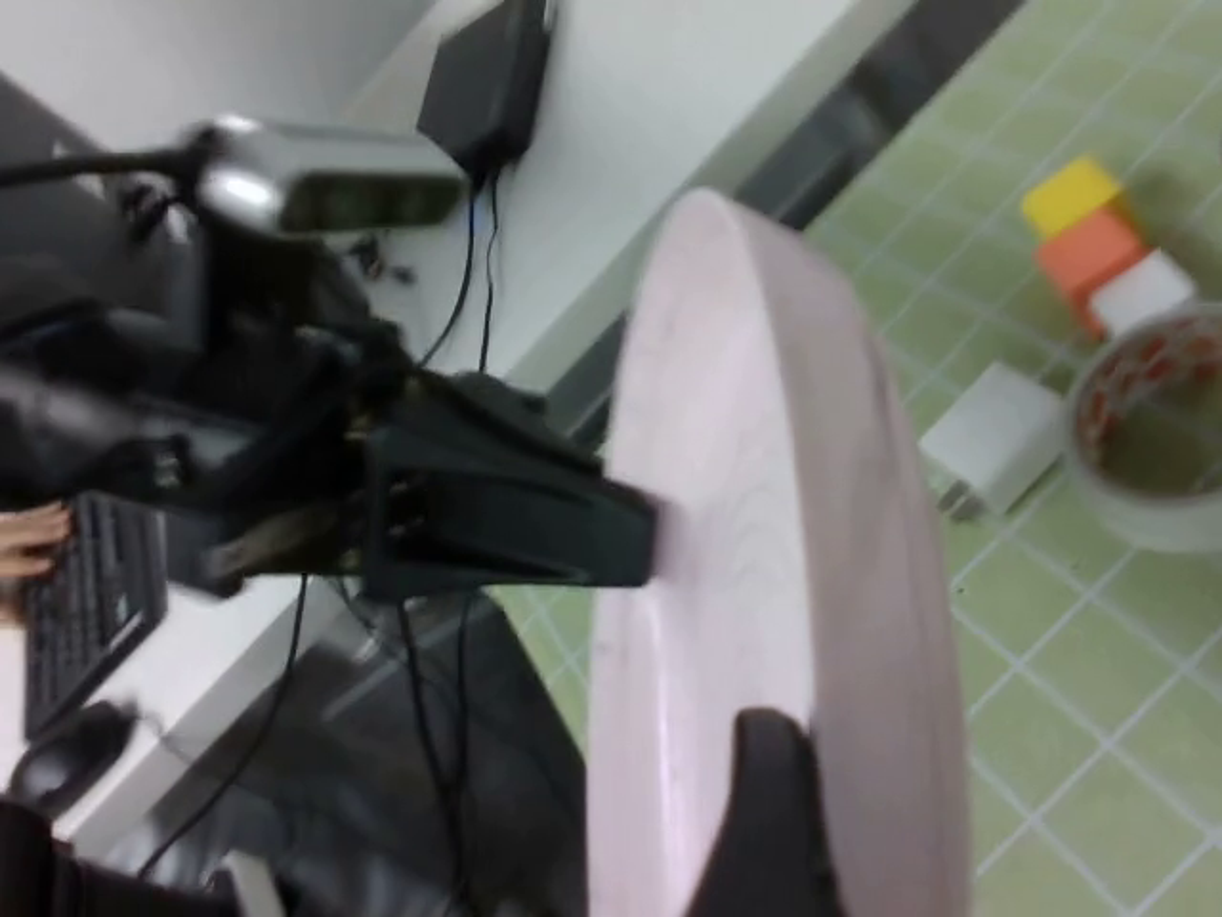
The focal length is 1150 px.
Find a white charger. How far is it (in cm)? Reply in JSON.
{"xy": [1003, 436], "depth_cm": 48.2}
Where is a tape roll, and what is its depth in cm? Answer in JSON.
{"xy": [1156, 430], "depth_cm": 46.8}
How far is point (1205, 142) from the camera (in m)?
0.524
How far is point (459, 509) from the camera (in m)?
0.284
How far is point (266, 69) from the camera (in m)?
1.256
